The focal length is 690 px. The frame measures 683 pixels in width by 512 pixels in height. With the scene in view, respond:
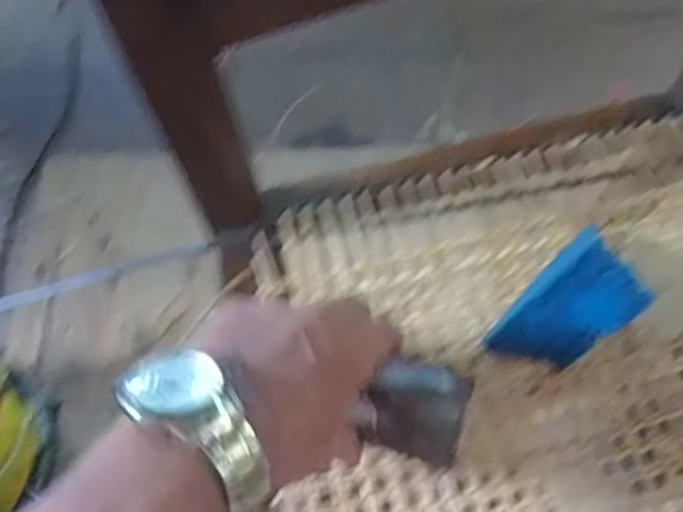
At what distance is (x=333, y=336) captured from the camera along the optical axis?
0.33 metres

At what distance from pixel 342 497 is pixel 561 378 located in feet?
0.53

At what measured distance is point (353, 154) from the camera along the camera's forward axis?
109.7 centimetres

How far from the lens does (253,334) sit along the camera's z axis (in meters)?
0.32

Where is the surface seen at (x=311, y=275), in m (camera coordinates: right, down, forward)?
(-0.022, 0.014, 0.495)

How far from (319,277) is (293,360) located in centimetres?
18.7

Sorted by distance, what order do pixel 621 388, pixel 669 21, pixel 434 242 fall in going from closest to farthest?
pixel 621 388
pixel 434 242
pixel 669 21

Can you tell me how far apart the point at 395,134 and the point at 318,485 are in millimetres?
755

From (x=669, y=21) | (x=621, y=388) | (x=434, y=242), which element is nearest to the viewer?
(x=621, y=388)

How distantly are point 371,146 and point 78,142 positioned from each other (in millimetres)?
442

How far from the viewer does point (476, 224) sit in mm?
503

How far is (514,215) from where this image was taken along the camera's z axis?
50.6cm

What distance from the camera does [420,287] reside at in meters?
0.48

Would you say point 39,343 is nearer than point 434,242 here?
No

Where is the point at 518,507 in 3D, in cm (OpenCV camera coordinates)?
(10.8, 15.4, 41.5)

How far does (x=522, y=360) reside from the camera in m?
0.46

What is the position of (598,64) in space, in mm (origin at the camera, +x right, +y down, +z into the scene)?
(379, -282, 1001)

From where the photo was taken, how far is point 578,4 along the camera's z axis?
972 millimetres

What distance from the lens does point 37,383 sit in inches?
35.88

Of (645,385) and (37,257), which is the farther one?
(37,257)

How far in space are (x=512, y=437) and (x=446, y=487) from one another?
0.05 m

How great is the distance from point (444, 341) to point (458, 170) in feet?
0.48
